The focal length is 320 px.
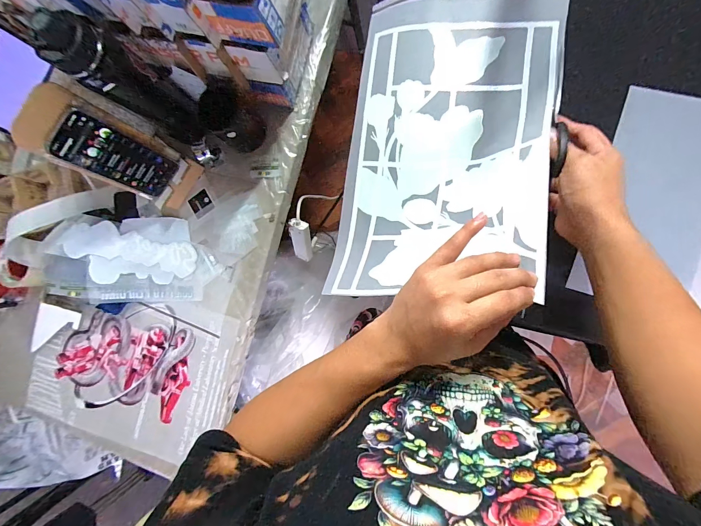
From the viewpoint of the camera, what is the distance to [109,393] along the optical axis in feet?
2.23

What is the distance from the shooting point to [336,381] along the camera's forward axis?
0.996ft

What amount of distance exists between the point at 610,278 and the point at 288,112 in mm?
561

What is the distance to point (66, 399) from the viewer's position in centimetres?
68.5

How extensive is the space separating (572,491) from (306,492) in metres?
0.16

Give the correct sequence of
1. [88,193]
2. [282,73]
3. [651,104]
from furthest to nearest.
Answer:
[88,193]
[282,73]
[651,104]

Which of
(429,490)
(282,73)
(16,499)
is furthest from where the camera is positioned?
(16,499)

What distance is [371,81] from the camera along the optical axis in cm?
44.9

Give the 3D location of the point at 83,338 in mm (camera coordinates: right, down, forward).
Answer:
(-584, 165, 697)

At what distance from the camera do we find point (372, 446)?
228mm

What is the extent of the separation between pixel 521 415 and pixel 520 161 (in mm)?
258

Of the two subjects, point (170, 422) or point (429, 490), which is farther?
point (170, 422)

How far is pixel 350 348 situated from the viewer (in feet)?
1.03

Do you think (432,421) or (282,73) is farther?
(282,73)

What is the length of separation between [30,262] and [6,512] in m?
0.88

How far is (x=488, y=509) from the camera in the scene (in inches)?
7.34

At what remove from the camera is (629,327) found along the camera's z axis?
287 millimetres

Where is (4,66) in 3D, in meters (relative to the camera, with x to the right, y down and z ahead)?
(-0.632, -0.359, 0.581)

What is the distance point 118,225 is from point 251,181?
1.028ft

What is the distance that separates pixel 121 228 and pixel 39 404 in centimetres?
43.1

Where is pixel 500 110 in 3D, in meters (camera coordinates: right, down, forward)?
(0.190, -0.194, 0.405)

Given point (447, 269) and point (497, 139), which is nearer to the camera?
point (447, 269)

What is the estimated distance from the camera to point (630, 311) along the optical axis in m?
0.29
